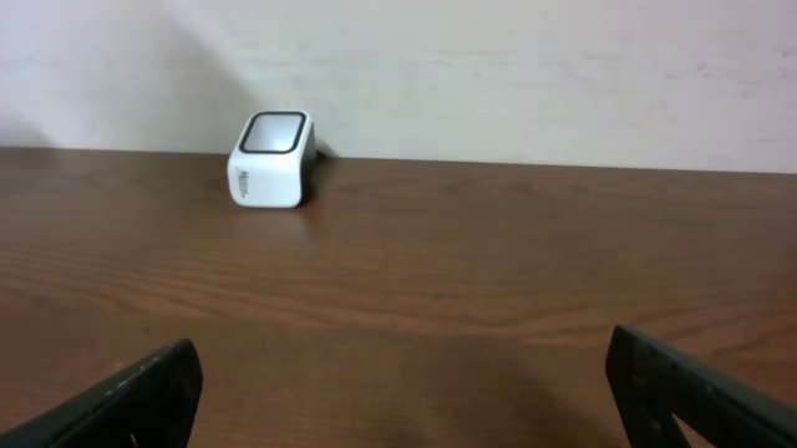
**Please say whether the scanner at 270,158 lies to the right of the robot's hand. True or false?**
false

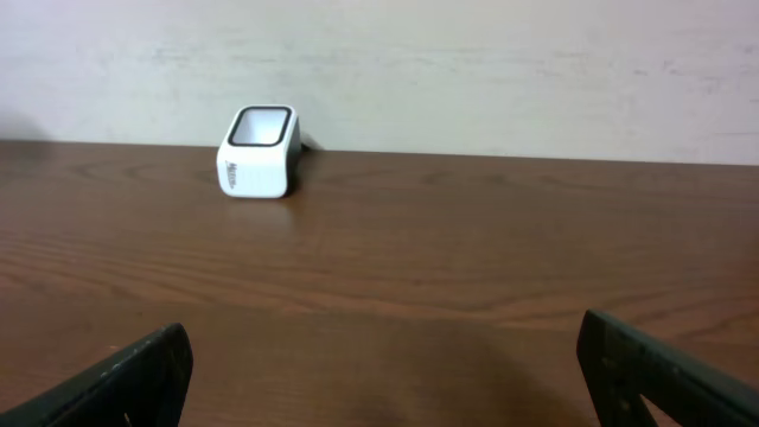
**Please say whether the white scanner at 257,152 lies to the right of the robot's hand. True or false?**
false

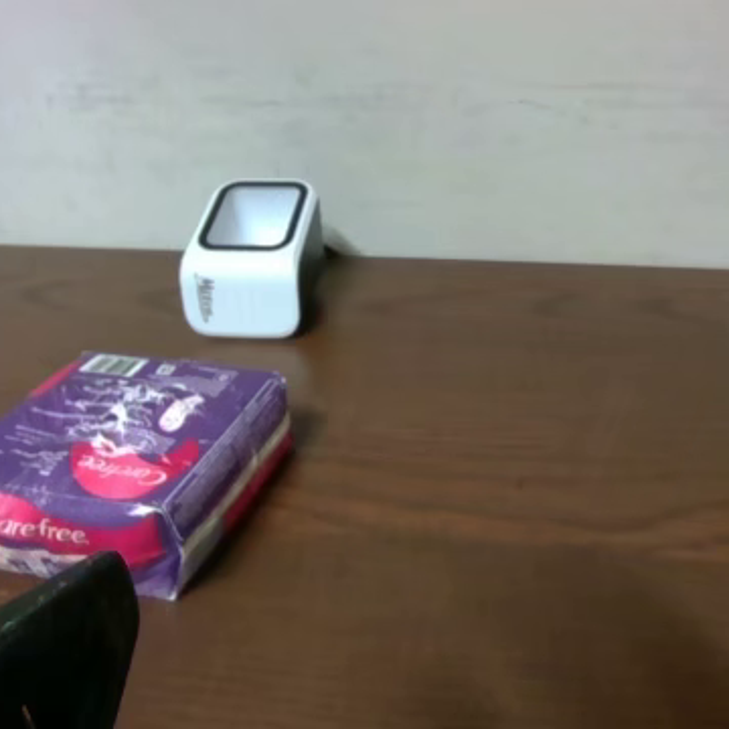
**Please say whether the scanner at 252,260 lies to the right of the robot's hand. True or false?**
false

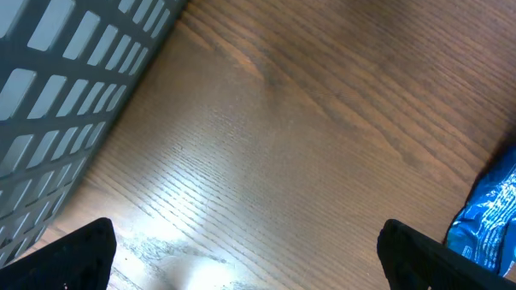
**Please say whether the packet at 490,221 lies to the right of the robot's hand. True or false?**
true

